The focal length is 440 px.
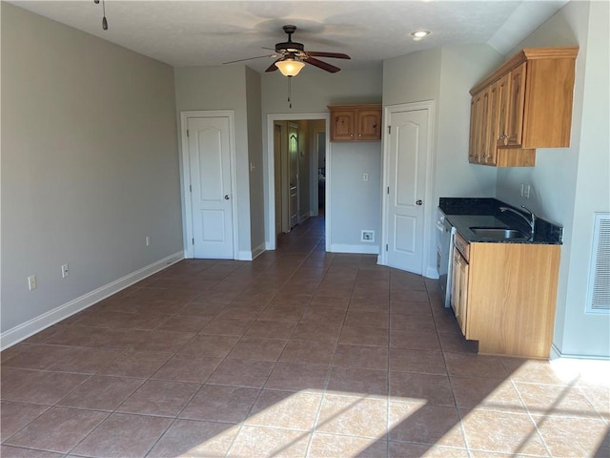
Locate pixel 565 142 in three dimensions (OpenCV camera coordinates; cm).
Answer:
(180, -60, 303)

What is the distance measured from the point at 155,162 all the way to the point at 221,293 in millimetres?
2029

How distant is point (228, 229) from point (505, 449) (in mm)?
4775

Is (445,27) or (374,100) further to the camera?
(374,100)

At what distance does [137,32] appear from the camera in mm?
4332

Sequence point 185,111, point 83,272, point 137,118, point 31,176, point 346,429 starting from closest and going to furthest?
point 346,429 < point 31,176 < point 83,272 < point 137,118 < point 185,111

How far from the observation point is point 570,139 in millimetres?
2990

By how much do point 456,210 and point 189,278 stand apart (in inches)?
131

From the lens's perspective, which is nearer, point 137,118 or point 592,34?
point 592,34

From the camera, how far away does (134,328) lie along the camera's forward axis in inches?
152

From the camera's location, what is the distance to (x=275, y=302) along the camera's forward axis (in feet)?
14.8

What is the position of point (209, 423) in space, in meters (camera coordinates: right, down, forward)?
(-0.54, 1.10, 2.49)

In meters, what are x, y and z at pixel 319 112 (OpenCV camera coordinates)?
(0.22, -1.75, 6.55)

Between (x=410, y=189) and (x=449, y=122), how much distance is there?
0.94 metres

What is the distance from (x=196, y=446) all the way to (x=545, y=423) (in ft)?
6.35

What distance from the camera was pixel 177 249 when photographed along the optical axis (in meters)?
6.30

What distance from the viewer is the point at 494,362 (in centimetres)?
319

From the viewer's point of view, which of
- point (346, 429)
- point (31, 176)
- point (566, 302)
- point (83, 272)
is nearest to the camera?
point (346, 429)

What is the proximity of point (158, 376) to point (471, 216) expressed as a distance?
349cm

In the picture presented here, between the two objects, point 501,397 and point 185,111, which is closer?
point 501,397

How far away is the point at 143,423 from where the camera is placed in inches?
97.8

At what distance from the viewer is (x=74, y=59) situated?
164 inches

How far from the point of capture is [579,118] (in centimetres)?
287
